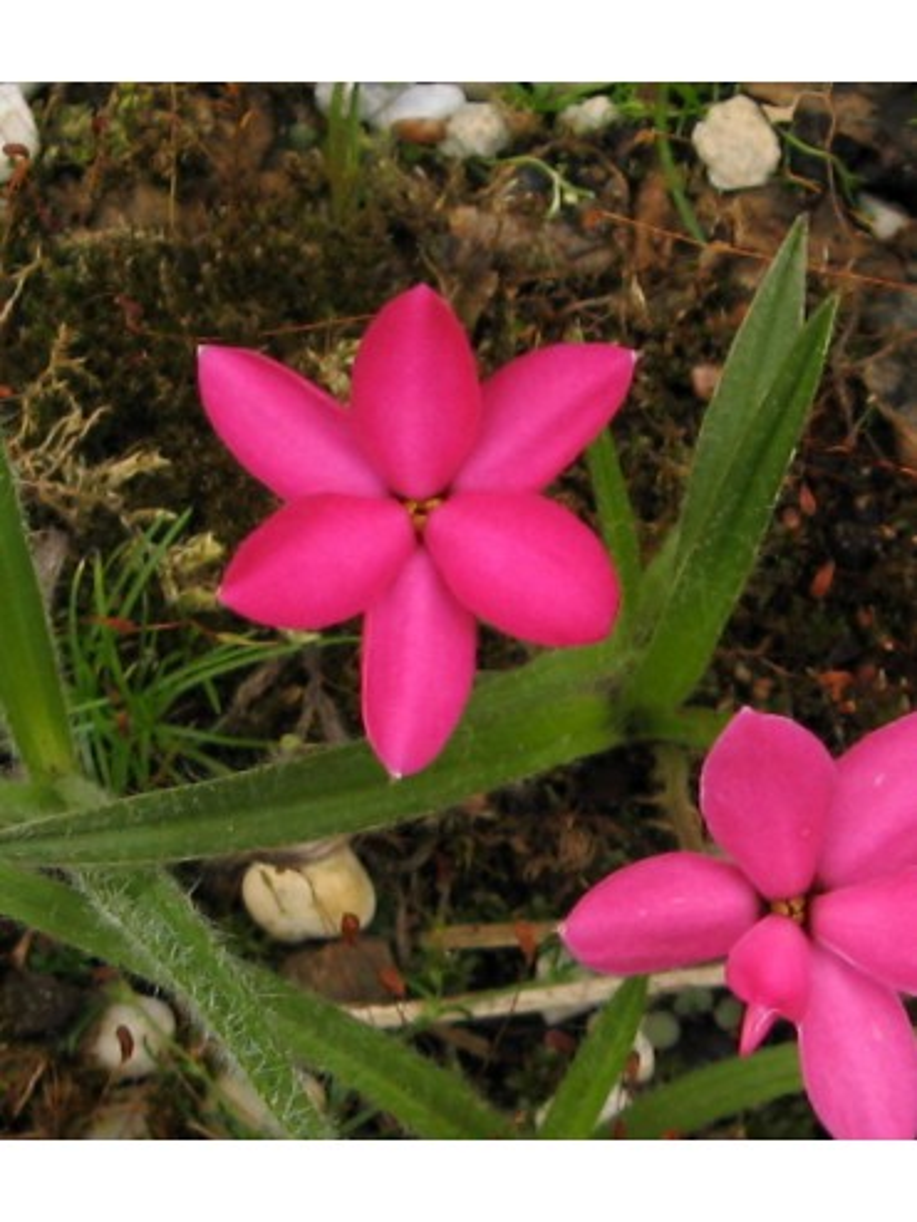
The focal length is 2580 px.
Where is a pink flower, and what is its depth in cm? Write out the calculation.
Position in the image: (422, 509)
Edges: (387, 306), (442, 747)
Span in the image = sqrt((442 - 387)^2 + (747 - 306)^2) = 444 px
Physical span ≈ 2.6 cm
Distance = focal length * physical span / span in the image = 2580 * 2.6 / 444 = 15.1 cm
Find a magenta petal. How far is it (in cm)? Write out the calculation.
Position in the image: (415, 668)
Edges: (405, 774), (425, 553)
Span in the image = sqrt((425 - 405)^2 + (774 - 553)^2) = 222 px
Physical span ≈ 1.3 cm
Distance = focal length * physical span / span in the image = 2580 * 1.3 / 222 = 15.1 cm
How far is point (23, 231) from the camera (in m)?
0.230
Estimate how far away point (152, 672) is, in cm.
21.9
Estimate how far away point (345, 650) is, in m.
0.219
